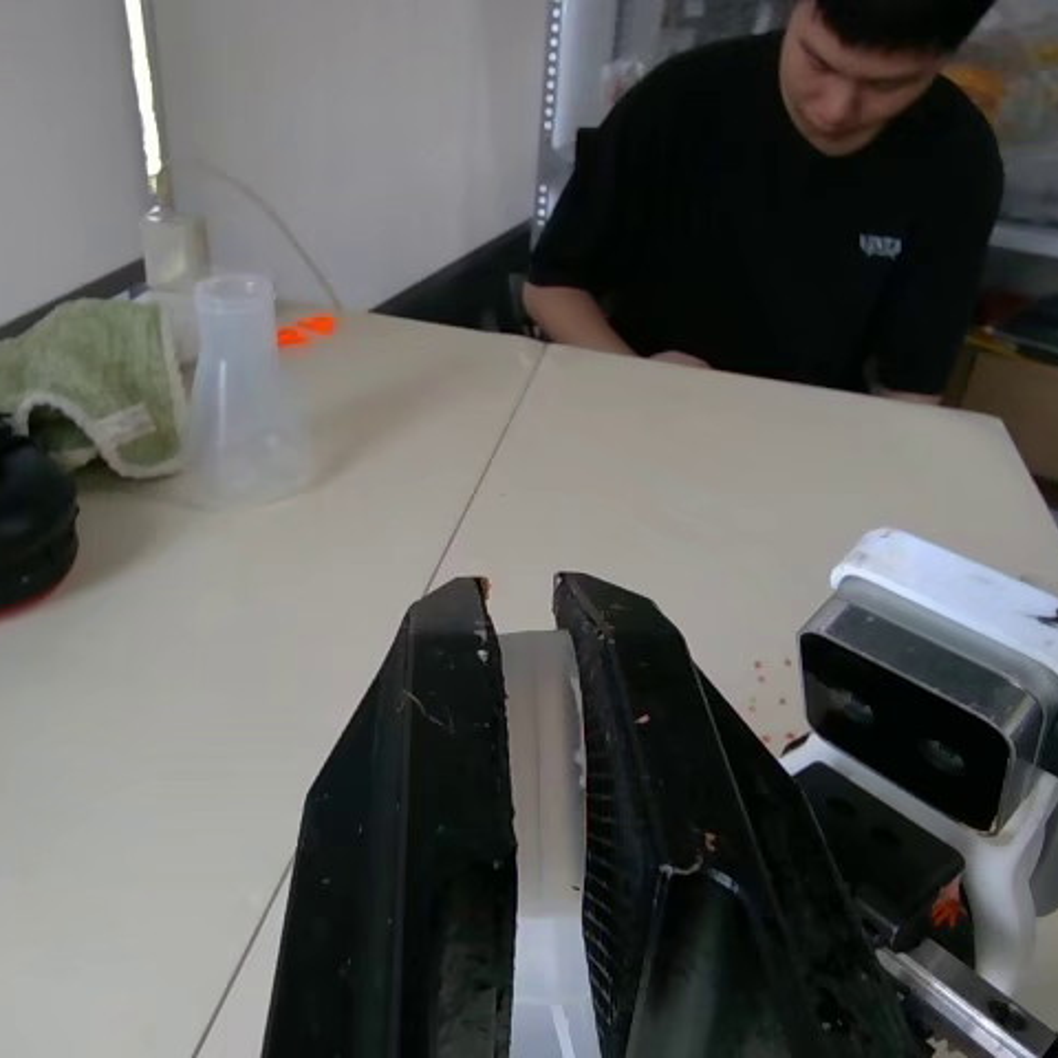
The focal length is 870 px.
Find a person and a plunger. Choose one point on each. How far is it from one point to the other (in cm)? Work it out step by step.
Person: pixel (792, 199), depth ≈ 95.2 cm
Plunger: pixel (543, 730), depth ≈ 8.1 cm
Gap across the image ≈ 54.9 cm
Depth gap = 95.2 - 8.1 = 87.1 cm
Distance = sqrt(gap across the image^2 + depth gap^2) = sqrt(54.9^2 + 87.1^2) = 103.0 cm
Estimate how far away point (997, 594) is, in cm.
14.9
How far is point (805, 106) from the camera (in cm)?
85.3
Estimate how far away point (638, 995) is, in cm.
6.4
